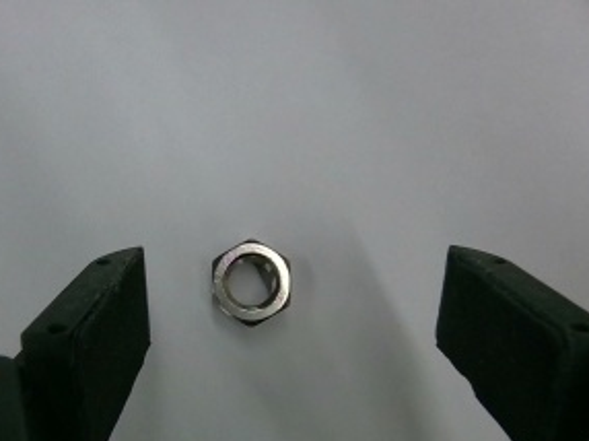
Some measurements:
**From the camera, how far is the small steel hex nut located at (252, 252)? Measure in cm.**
12.2

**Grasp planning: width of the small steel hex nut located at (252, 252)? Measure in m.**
0.022

